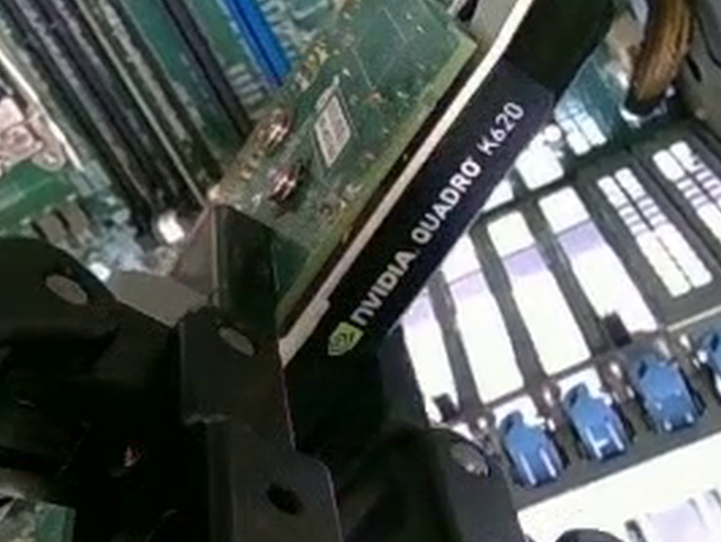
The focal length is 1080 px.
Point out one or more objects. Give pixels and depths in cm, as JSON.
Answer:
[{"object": "gpu", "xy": [429, 134], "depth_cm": 12.4}]

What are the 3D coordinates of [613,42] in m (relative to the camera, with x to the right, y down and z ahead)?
(0.084, -0.077, 0.377)

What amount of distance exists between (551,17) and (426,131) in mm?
18

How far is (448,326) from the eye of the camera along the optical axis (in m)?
0.362

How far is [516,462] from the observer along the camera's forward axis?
303 mm

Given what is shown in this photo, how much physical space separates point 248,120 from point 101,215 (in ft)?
0.221

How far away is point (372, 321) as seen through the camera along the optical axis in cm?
13.0

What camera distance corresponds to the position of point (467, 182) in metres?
0.127

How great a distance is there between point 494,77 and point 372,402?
4.0 centimetres

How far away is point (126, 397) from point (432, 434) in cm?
3.6

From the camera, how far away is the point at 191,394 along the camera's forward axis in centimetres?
10.2

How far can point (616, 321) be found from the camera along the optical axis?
1.064 feet

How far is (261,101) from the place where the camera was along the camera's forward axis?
1.239ft

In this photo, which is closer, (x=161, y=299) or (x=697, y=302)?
(x=161, y=299)

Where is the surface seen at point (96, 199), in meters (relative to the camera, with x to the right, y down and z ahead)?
(-0.098, -0.026, 0.390)

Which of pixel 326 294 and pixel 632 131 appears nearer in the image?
pixel 326 294

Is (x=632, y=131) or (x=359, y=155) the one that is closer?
(x=359, y=155)

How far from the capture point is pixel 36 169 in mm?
381
